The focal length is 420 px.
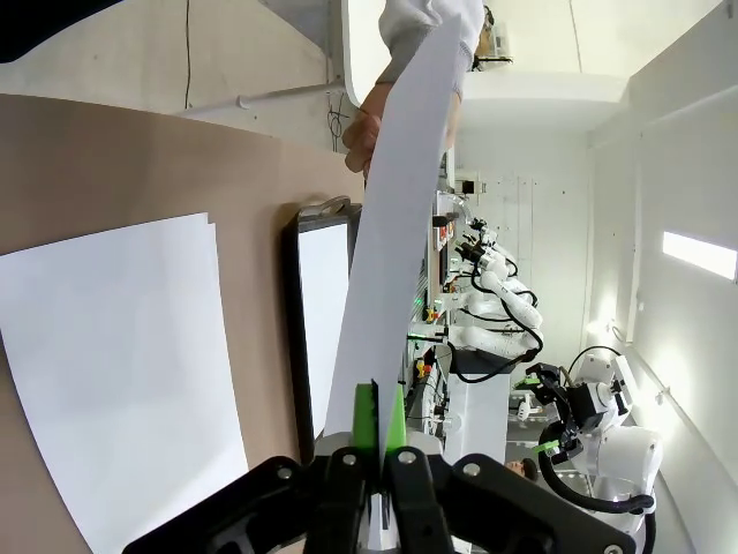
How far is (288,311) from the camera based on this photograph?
19.52 inches

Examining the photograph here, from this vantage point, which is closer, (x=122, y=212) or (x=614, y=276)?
(x=122, y=212)

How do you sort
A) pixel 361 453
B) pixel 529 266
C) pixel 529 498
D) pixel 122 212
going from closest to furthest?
pixel 529 498 < pixel 361 453 < pixel 122 212 < pixel 529 266

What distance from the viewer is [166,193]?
0.963 feet

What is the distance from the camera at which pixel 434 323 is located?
249.9 centimetres

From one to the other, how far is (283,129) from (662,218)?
3.045 m

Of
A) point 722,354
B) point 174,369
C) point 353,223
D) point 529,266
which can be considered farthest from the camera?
point 529,266

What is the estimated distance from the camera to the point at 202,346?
0.344m

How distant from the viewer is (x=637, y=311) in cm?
348.3

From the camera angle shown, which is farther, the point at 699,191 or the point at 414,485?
the point at 699,191

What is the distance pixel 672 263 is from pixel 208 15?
3.534 metres

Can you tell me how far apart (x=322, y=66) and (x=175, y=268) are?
2901 mm

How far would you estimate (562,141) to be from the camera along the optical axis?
4656 millimetres

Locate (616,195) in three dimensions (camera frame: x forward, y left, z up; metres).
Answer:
(3.946, -2.741, 0.931)

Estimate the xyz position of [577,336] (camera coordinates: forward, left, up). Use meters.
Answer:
(5.175, -2.878, -0.765)

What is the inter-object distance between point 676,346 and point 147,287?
11.556 ft

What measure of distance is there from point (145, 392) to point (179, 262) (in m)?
0.107

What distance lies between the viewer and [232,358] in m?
0.389

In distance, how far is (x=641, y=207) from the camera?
330.6 cm

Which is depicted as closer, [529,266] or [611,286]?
[611,286]

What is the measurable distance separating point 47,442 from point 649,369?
405.7cm

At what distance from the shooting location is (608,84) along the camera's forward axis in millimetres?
3363

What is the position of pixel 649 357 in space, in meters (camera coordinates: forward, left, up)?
(3.127, -2.568, -0.695)
